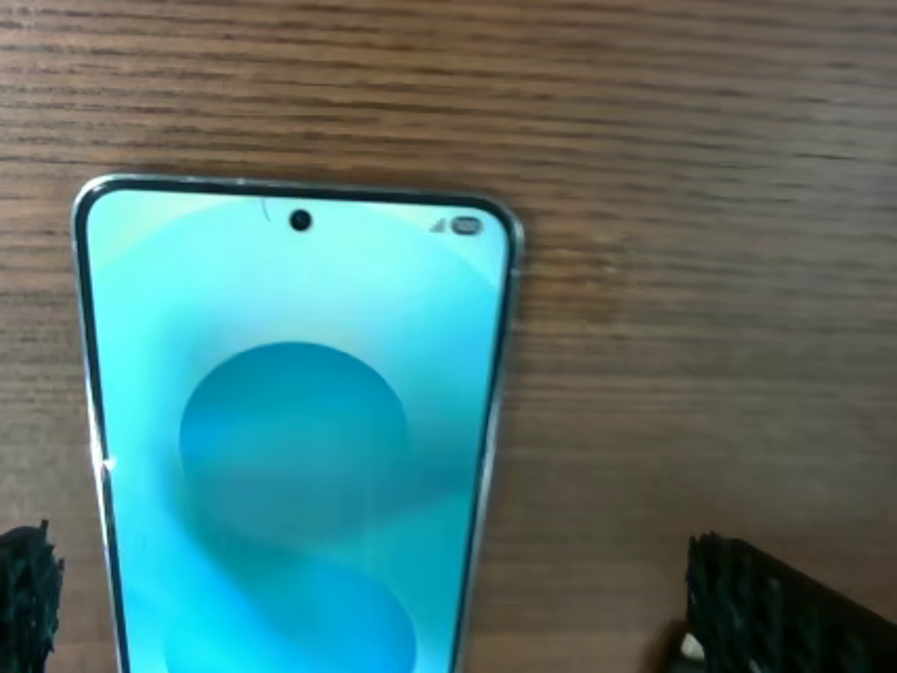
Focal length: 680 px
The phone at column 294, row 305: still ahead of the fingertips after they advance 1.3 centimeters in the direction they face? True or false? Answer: true
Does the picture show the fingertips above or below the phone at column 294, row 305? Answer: below
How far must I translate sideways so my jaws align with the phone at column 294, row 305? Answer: 1.4 centimeters left
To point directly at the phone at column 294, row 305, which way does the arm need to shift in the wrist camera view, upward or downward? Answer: up
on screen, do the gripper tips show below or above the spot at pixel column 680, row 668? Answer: above
